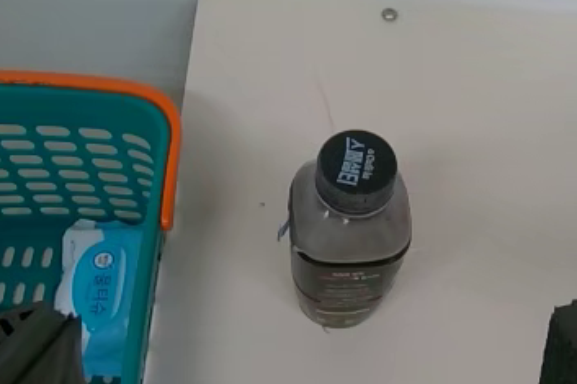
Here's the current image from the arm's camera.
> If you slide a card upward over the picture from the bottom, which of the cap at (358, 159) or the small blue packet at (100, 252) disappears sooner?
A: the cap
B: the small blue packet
B
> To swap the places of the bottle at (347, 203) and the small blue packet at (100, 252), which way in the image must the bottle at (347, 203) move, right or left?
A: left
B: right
A
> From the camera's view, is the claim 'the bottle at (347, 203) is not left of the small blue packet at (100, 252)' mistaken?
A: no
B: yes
A
